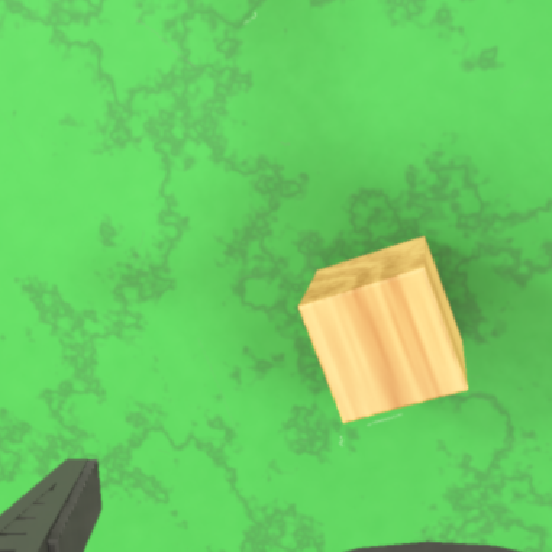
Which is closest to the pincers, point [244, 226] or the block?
block
